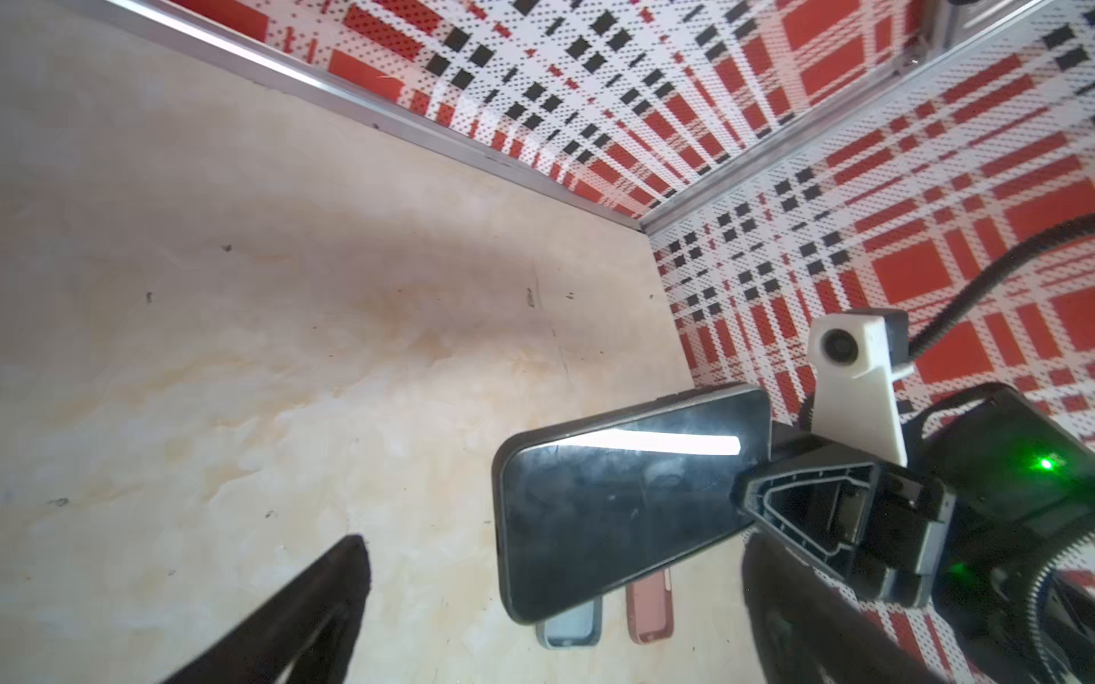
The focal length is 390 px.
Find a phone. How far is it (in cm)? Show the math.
Pixel: (613, 485)
Edge pixels: (613, 412), (653, 571)
Size in pixels = sqrt((653 - 613)^2 + (571 - 412)^2) = 164 px
True size: about 7.1 cm
Depth = focal length * true size / size in pixels = 390 * 7.1 / 164 = 16.9 cm
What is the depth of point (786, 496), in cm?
21.1
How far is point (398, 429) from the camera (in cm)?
28.2
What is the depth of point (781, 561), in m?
0.08
